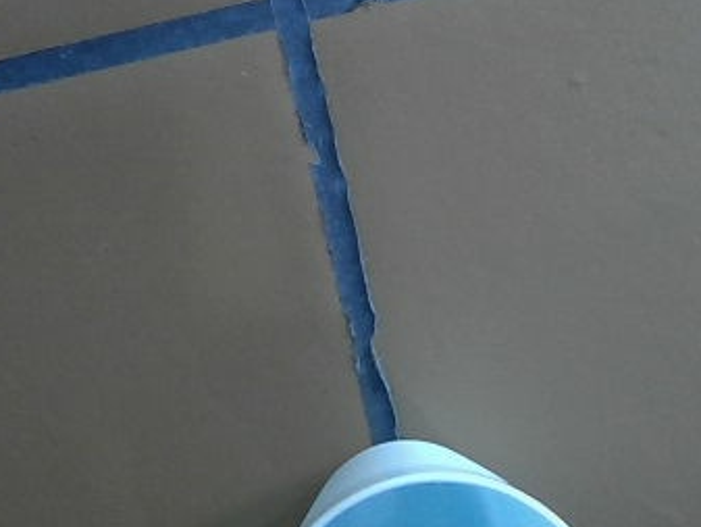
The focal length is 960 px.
Q1. How far off is the spot at pixel (150,384) from whoever took this picture? (in cm) Reply in plain English.
A1. Somewhere near 28.9cm.

Q2. In three-dimensional space, how far apart are the spot at pixel (175,421) and the spot at pixel (150,384)? (in cm) Reply in plain English.
A2. About 1.3cm, straight-line.

Q3. Next, the distance between the spot at pixel (273,415) and the spot at pixel (614,513). (in cm) Reply in plain English.
A3. It comes to 10.7cm.

Q4. How far is the spot at pixel (267,436) to the spot at pixel (356,315)? (in cm) Reply in plain English.
A4. The distance is about 4.5cm.

Q5. What distance is the spot at pixel (175,421) from the camera at? (in cm) Reply in plain English.
A5. 28.9cm or so.

